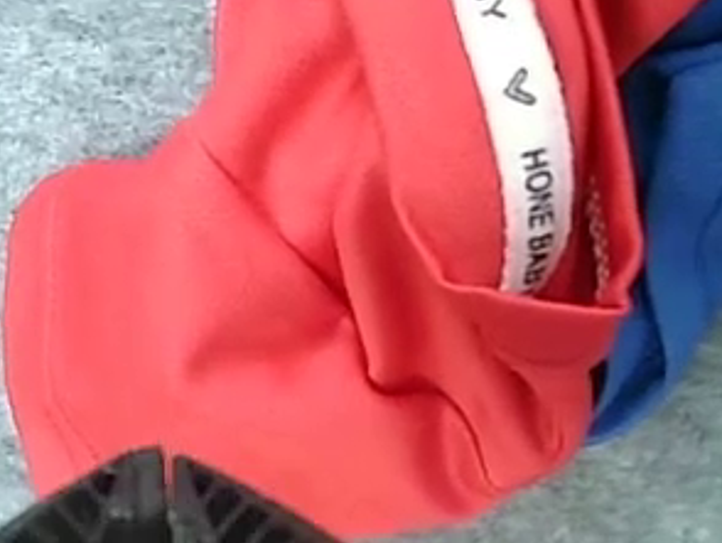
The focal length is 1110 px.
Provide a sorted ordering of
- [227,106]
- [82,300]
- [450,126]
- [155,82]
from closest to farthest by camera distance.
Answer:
1. [450,126]
2. [227,106]
3. [82,300]
4. [155,82]

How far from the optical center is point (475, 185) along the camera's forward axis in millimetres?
156

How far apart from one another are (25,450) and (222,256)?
0.075m

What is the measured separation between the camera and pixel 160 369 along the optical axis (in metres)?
0.185

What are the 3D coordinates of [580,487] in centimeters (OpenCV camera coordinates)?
(4.3, 4.3, 22.5)

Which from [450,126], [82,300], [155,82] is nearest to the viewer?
[450,126]

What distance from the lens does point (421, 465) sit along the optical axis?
20.2cm

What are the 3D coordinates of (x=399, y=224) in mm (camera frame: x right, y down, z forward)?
(6, -7, 169)

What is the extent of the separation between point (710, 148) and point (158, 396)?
0.317ft

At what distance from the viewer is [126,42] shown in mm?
218

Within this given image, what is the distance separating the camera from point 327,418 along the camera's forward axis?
0.192 meters

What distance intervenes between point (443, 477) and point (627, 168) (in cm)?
7.8

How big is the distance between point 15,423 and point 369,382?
7.8 centimetres

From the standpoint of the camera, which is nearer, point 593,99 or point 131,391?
point 593,99

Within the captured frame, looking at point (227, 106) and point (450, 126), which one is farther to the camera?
point (227, 106)

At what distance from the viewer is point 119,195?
18.5cm

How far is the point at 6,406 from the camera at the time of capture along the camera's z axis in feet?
0.755

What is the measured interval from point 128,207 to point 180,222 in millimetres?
13

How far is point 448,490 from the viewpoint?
0.207 m

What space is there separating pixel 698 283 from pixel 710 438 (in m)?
0.043

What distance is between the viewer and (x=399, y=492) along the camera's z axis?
20.2 centimetres

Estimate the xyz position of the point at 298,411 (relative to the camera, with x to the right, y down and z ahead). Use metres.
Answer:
(-0.011, 0.024, 0.191)
